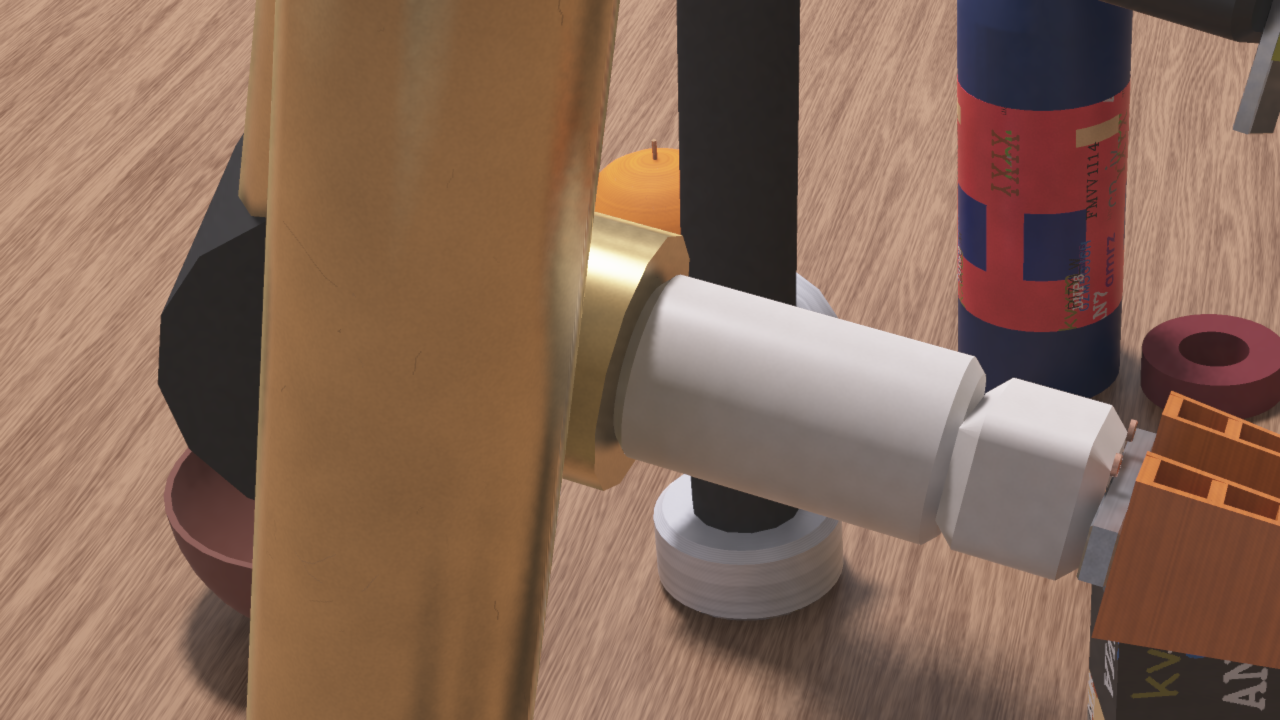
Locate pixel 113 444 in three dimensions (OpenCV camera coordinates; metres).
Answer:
(-0.251, 0.040, 1.119)

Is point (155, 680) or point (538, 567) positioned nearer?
point (538, 567)

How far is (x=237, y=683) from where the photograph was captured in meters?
0.95

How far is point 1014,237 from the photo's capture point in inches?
41.26

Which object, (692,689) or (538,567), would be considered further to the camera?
(692,689)

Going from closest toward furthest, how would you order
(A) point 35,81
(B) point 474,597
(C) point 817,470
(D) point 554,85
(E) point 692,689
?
(D) point 554,85
(B) point 474,597
(C) point 817,470
(E) point 692,689
(A) point 35,81

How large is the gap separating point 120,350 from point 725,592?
39.9cm

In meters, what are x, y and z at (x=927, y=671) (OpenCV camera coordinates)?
(0.113, 0.123, 0.927)

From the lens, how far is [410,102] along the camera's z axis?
15.49 inches

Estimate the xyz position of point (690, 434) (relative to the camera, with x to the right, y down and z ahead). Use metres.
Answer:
(0.011, 0.016, 0.510)

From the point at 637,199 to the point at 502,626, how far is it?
0.70 metres

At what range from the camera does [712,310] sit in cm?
51.3

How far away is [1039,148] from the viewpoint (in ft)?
3.35

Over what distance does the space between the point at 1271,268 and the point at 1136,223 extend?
8.1 centimetres

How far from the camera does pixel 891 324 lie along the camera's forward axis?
1164mm

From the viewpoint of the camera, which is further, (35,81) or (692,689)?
(35,81)

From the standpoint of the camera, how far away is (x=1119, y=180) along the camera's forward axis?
3.437 feet

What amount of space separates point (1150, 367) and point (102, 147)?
66.5cm

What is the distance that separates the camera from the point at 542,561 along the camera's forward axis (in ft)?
1.52

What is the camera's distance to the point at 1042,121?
101.5 cm

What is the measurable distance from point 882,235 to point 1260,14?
537mm

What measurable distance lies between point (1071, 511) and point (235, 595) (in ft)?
1.69

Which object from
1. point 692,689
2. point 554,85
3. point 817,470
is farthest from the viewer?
point 692,689
